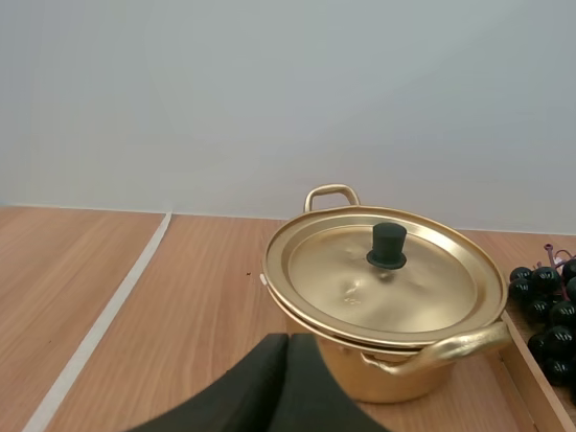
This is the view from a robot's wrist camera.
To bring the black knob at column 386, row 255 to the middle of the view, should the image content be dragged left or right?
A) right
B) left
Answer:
B)
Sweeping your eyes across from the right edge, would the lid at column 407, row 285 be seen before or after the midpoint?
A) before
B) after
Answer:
A)
